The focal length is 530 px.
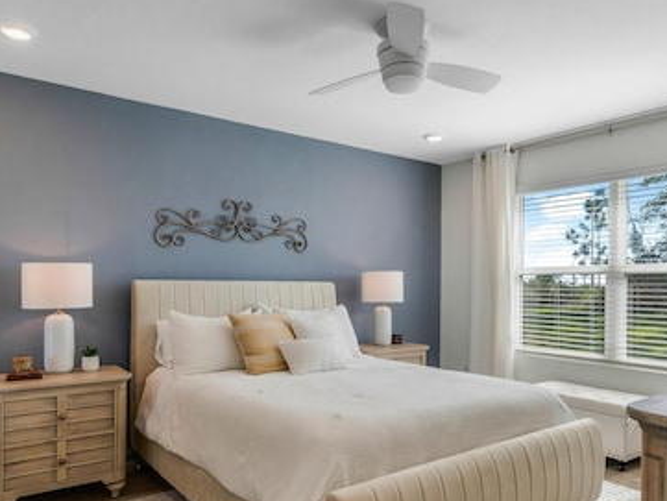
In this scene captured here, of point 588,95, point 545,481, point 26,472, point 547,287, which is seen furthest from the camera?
point 547,287

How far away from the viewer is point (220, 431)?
2.50 meters

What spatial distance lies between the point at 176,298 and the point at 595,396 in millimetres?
3172

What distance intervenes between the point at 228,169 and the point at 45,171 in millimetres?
1281

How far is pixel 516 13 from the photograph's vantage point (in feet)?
8.55

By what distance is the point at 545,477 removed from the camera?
237 centimetres

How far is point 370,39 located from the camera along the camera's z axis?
289cm

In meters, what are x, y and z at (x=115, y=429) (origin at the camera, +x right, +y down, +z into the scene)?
(-1.31, 1.09, 3.16)

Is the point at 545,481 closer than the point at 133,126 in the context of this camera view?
Yes

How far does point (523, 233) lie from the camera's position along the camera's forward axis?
16.2 ft

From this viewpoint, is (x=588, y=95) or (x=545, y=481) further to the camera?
(x=588, y=95)

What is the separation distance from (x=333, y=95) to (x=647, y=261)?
271 centimetres

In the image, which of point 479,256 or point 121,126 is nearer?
point 121,126

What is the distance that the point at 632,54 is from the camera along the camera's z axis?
302cm

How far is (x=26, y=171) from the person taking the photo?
3.50m

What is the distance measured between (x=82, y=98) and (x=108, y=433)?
2.22 m

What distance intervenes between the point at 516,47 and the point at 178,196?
2525 mm

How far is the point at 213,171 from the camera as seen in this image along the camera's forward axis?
13.9 ft

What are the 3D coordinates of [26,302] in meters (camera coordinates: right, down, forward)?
(-1.74, 0.30, 3.05)

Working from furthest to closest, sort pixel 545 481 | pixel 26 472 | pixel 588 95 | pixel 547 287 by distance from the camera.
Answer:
pixel 547 287, pixel 588 95, pixel 26 472, pixel 545 481

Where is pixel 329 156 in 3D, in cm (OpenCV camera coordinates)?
(-2, -84, 492)

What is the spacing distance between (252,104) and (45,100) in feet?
4.36

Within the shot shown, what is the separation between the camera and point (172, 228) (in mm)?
4020
